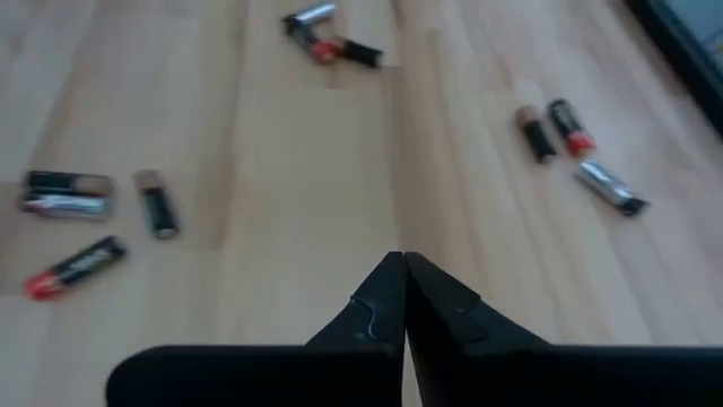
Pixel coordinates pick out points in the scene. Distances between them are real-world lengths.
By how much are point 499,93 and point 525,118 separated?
3.9 cm

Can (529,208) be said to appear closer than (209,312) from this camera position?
No

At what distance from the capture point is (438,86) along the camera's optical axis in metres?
0.309

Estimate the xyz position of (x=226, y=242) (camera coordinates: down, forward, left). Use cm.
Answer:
(2.3, 23.0, 8.6)

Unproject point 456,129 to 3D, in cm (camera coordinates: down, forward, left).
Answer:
(-5.9, 28.6, -7.2)

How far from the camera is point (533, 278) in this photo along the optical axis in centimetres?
22.9

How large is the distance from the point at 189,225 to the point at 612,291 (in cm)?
27.0

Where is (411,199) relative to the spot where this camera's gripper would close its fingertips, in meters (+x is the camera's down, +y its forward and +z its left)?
(-0.023, 0.143, -0.022)

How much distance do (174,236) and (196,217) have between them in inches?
0.68

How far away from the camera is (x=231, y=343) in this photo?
20.1cm

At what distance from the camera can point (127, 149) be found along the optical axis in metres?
0.261

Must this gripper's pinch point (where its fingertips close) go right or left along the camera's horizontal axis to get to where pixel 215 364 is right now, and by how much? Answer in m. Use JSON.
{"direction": "left", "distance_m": 0.025}

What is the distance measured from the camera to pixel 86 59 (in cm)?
30.4

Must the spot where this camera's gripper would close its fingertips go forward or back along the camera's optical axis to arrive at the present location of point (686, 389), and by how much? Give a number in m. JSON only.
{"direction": "back", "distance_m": 0.073}

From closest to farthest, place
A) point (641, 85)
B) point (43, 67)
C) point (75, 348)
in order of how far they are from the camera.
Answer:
point (75, 348) < point (43, 67) < point (641, 85)

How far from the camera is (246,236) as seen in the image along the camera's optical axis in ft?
0.764

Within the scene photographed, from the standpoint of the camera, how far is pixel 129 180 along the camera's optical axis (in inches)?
9.79

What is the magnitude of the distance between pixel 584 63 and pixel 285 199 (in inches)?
11.65

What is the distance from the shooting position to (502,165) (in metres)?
0.271

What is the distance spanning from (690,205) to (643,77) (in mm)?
133

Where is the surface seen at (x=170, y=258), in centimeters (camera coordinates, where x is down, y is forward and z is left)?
(3.2, 22.3, 11.8)

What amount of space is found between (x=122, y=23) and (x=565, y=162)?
1.299ft

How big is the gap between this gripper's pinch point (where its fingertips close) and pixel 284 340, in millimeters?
123

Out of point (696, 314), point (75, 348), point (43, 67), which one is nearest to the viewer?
point (75, 348)

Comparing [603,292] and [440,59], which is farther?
[440,59]

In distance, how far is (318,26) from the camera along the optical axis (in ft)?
1.111

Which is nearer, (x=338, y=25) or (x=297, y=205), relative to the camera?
(x=297, y=205)
